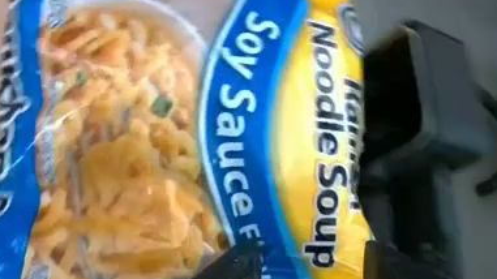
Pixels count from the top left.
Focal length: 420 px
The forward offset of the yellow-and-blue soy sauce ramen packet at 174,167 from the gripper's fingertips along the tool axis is 1.1 centimeters.
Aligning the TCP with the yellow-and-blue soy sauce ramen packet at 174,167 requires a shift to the left.
